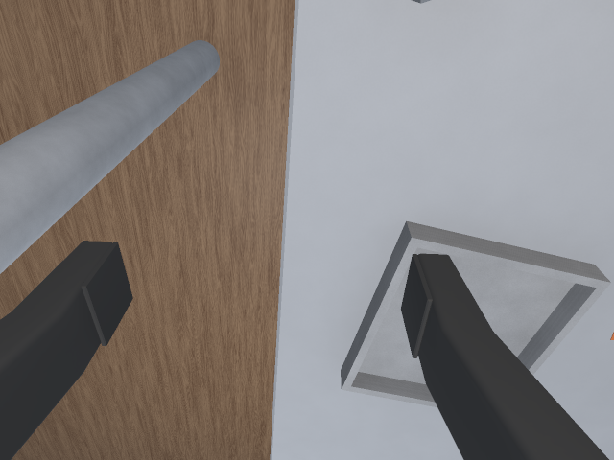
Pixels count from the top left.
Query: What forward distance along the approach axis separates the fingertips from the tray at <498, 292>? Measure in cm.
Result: 12.1
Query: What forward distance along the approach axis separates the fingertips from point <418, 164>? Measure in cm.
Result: 12.5
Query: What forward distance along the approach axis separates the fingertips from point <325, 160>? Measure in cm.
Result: 12.6
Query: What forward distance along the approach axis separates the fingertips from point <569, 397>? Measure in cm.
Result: 12.2
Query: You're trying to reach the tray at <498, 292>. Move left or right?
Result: right
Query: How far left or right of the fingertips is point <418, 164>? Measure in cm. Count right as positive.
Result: 6.7
